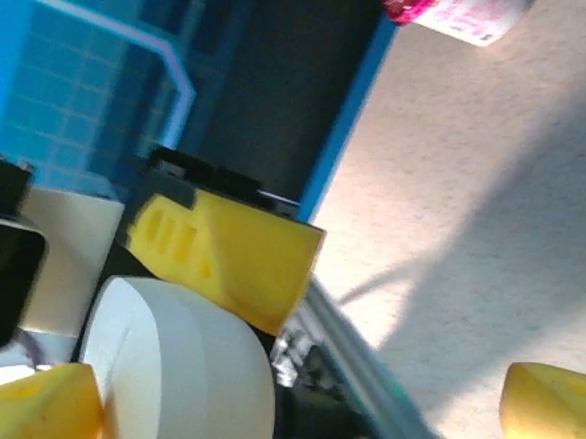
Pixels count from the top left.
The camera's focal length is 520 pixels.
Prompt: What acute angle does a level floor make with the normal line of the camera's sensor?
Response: 24 degrees

